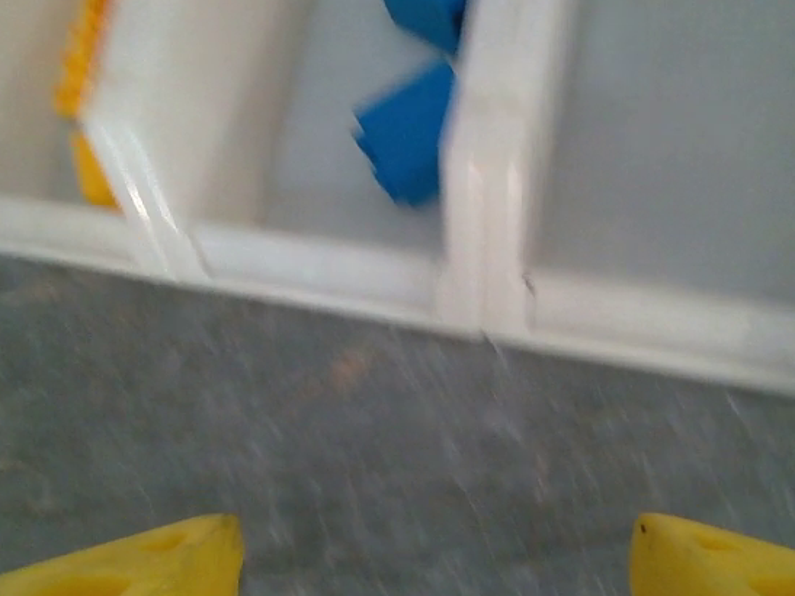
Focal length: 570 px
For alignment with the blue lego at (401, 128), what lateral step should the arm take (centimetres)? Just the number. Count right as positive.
-1.2
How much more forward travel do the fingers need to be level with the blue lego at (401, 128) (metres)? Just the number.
0.144
